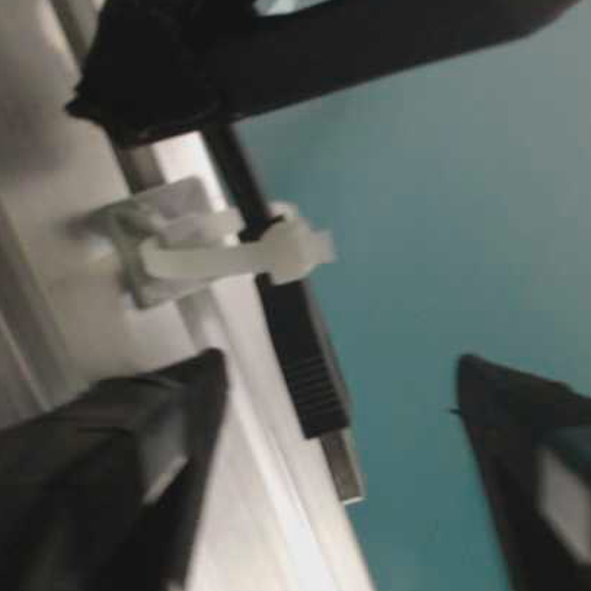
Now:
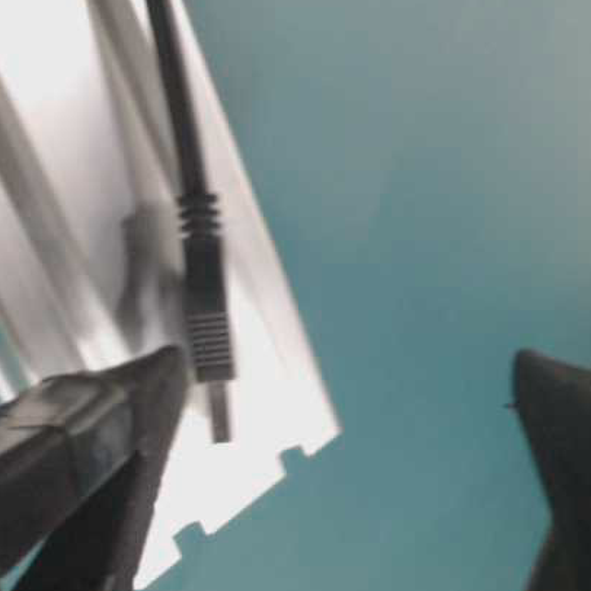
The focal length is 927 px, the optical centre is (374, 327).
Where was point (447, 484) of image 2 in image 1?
out of view
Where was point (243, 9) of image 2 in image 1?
[332, 329]
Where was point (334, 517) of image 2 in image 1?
out of view
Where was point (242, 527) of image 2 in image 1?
out of view
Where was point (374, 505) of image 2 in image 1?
out of view
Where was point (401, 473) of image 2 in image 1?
out of view
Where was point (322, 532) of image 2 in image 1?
out of view
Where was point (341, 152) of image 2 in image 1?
[423, 447]
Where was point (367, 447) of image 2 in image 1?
out of view
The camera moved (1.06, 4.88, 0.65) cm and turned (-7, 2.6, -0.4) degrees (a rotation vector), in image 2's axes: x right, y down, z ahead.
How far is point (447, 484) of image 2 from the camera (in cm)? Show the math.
Match in image 1: out of view, so can't triangulate
Depth ≈ 28.8 cm
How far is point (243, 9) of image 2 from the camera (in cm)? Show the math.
Match in image 1: (332, 329)
Lens distortion: small
With the camera's turn undone = (332, 329) rotated by (7, -2.6, 0.4) degrees = (290, 215)
Disparity in y = 215 − 9 = 206 px
Pixels from centre = 215 − 327 = -112 px
Depth = (focal length × move down − pixels from centre × move ahead) / disparity = (927 × 4.88 − (-112) × 0.65) / 206 = (4523.76 − (-72.8)) / 206 = 4596.56 / 206 = 22.3 cm
